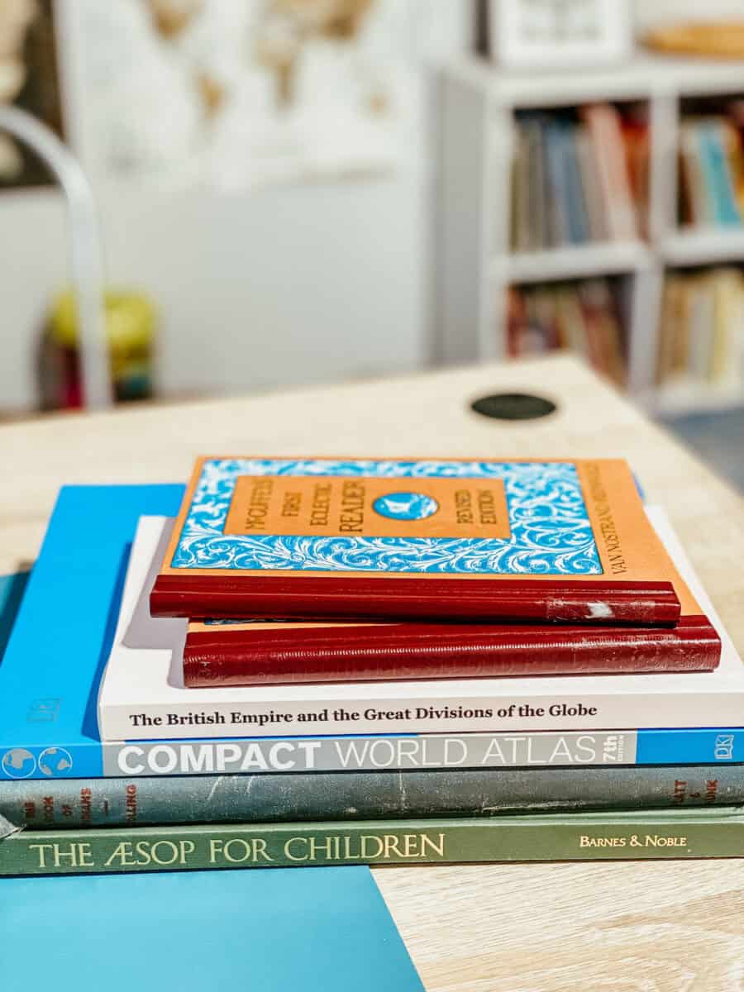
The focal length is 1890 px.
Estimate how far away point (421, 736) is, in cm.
68.7
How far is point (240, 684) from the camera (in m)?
0.686
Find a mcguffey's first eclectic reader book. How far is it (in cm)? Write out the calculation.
Position in the image: (420, 544)
Edge pixels: (174, 536), (661, 547)
Apparent size = √((661 − 174)² + (547 − 536)²) = 487 px
Actual size ≈ 18.5 cm
Distance = focal length × actual size ÷ apparent size = 1890 × 18.5 ÷ 487 = 71.8 cm
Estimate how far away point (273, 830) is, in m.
0.690
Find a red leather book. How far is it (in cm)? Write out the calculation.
Position in the image: (433, 651)
Edge pixels: (183, 655), (719, 648)
Apparent size = √((719 − 183)² + (655 − 648)²) = 536 px
Actual size ≈ 19.4 cm
Distance = focal length × actual size ÷ apparent size = 1890 × 19.4 ÷ 536 = 68.4 cm
